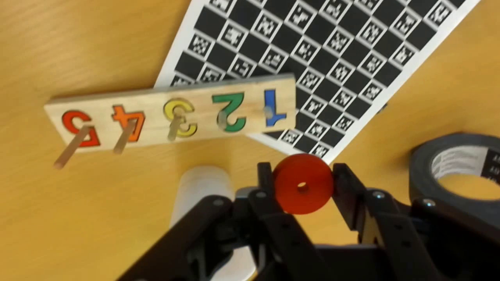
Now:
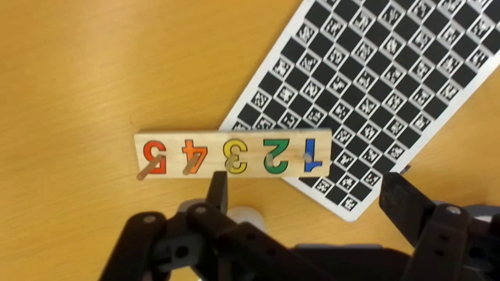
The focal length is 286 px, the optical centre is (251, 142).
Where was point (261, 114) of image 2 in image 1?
[205, 64]
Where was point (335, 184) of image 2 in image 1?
[303, 133]
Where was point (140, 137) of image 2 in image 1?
[53, 108]
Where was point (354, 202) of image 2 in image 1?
[326, 149]
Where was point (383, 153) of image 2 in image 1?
[357, 95]
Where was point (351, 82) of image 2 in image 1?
[317, 11]
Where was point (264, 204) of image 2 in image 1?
[226, 160]
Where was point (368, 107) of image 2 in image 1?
[340, 42]
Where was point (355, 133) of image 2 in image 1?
[324, 76]
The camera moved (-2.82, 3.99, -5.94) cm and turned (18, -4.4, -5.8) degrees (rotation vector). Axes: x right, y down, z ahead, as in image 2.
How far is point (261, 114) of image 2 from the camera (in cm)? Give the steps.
In image 1: (205, 64)
Lens distortion: small
Corrected for the turn = (205, 64) rotated by (-18, 4.4, 5.8) degrees = (232, 153)
Parallax in y = 153 - 114 = 39 px
Pixels from centre = 153 - 142 = 11 px
Depth = (focal length * move down - pixels from centre * move ahead) / parallax = (286 * 3.99 - 11 * (-5.94)) / 39 = (1141.14 - (-65.34)) / 39 = 1206.48 / 39 = 30.9 cm
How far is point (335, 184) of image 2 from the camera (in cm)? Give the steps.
In image 1: (303, 133)
Lens distortion: small
Corrected for the turn = (303, 133) rotated by (-18, 4.4, 5.8) degrees = (325, 233)
Parallax in y = 233 - 184 = 49 px
Pixels from centre = 233 - 142 = 91 px
Depth = (focal length * move down - pixels from centre * move ahead) / parallax = (286 * 3.99 - 91 * (-5.94)) / 49 = (1141.14 - (-540.54)) / 49 = 1681.68 / 49 = 34.3 cm
